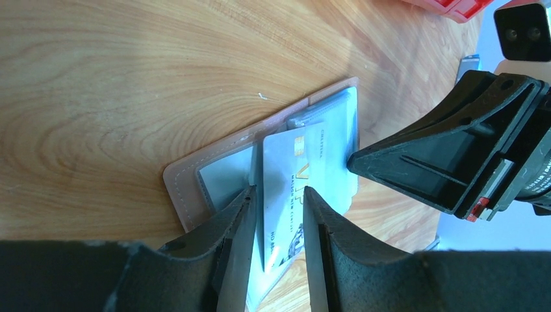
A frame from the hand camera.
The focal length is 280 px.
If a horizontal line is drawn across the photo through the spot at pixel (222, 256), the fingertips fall above it.
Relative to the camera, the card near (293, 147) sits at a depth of 16.0 cm.
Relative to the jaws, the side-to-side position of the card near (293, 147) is 0.9 cm right.
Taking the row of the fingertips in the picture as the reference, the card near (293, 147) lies above it.
